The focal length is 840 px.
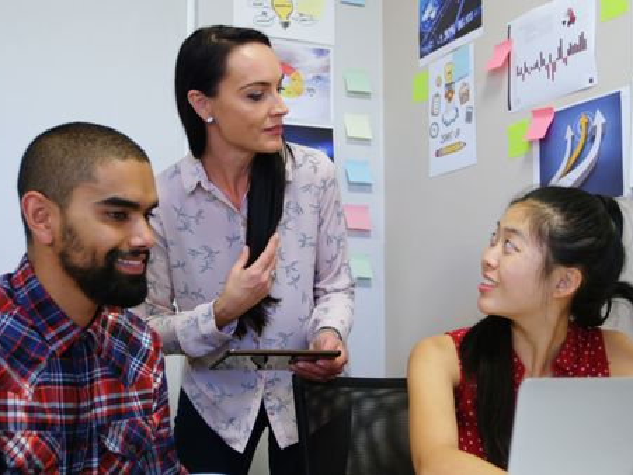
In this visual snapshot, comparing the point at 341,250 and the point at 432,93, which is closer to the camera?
the point at 341,250

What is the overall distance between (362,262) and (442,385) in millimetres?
1146

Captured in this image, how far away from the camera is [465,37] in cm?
209

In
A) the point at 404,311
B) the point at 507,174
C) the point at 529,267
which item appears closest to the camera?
the point at 529,267

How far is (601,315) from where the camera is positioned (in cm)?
150

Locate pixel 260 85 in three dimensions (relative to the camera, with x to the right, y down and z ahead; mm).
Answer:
(-107, -291, 1609)

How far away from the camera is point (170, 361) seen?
223cm

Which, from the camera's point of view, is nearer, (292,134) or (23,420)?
(23,420)

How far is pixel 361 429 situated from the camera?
135 cm

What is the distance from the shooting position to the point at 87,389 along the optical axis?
3.77ft

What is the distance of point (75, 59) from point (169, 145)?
321mm

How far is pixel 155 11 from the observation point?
7.39ft

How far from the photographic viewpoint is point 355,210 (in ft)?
7.98

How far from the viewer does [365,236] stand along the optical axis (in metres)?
2.45

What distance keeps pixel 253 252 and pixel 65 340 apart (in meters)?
0.55

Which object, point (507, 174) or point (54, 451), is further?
point (507, 174)

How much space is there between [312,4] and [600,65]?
99 cm

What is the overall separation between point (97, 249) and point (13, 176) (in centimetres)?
104

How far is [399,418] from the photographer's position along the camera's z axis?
137 centimetres

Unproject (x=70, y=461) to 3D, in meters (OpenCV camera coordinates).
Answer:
(-0.32, 0.30, 1.11)

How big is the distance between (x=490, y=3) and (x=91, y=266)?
1.26 m

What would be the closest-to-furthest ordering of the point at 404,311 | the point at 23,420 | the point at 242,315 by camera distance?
the point at 23,420 < the point at 242,315 < the point at 404,311

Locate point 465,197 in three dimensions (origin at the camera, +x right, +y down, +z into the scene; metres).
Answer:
(0.37, -0.10, 2.07)
